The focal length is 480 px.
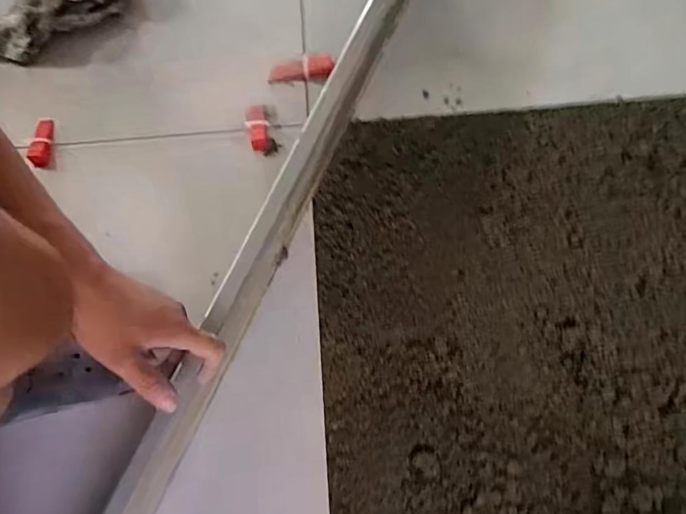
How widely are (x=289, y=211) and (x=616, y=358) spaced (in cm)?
40.6

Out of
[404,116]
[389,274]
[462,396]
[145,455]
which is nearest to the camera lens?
[145,455]

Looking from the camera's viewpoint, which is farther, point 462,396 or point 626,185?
point 626,185

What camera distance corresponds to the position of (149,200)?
65.6 cm

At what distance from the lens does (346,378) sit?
532 mm

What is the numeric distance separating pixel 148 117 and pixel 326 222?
0.913ft

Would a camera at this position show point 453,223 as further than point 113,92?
No

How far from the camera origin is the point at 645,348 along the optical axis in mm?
512

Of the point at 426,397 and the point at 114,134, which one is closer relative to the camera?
the point at 426,397

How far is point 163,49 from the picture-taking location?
698 millimetres

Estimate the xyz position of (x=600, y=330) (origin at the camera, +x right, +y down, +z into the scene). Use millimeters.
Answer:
(297, 85, 527)

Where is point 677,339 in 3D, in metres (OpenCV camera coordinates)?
(0.381, 0.093, 0.511)

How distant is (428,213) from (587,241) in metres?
0.194

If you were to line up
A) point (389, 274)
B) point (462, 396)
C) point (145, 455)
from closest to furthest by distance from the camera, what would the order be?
point (145, 455) < point (462, 396) < point (389, 274)

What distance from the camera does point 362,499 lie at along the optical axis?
477 millimetres

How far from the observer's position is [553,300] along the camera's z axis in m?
0.545

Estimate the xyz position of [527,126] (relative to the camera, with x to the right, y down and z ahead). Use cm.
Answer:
(24.3, -16.8, 64.0)

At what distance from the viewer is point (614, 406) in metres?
0.494

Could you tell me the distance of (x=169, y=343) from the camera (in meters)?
0.427

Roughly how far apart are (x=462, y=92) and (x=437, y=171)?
0.120 m

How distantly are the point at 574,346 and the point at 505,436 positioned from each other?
0.133 metres

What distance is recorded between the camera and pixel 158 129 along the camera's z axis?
26.45 inches

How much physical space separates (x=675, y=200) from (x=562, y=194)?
5.32 inches
